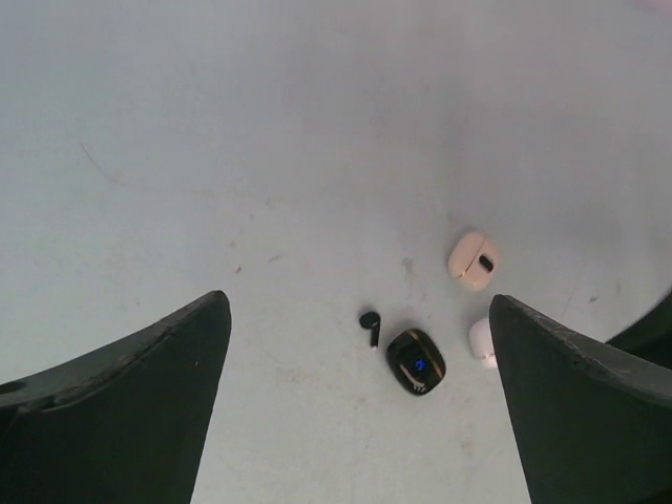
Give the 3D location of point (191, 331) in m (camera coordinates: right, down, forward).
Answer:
(-0.038, 0.021, 0.123)

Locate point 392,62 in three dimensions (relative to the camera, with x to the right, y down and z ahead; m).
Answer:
(0.057, -0.191, 0.450)

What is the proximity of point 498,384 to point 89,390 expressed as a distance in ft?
1.32

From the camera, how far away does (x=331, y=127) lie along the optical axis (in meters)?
0.41

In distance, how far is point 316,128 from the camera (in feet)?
1.33

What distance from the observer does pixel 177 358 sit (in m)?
0.11

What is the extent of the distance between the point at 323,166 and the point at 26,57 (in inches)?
9.02

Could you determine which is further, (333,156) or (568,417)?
(333,156)

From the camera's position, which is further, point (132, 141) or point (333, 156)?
point (333, 156)

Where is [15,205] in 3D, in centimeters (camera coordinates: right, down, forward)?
(-21.3, -3.1, 31.1)

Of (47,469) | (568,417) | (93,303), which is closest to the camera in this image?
(47,469)

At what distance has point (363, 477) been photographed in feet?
1.17

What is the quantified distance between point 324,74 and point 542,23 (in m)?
0.32

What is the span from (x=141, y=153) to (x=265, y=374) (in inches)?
7.49

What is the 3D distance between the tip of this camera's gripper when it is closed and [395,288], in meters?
0.26

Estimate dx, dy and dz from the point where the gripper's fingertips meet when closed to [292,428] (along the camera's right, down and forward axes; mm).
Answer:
(-39, 116, 195)

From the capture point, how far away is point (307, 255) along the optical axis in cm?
37.7

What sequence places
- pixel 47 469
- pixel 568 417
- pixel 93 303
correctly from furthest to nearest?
pixel 93 303
pixel 568 417
pixel 47 469

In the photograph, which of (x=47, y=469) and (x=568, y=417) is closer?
(x=47, y=469)

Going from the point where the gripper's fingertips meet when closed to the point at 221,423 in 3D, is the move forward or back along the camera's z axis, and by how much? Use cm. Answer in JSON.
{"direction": "forward", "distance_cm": 17.9}

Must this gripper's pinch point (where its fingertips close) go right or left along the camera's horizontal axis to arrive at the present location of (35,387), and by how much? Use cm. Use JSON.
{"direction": "left", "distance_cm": 5.8}

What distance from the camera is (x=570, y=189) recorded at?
0.51 metres

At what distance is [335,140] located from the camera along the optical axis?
0.41 metres

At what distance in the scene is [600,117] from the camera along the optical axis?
0.55 meters

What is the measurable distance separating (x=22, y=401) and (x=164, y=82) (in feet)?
1.13

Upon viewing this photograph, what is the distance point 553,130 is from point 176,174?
16.61 inches

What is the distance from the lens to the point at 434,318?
40.7 centimetres
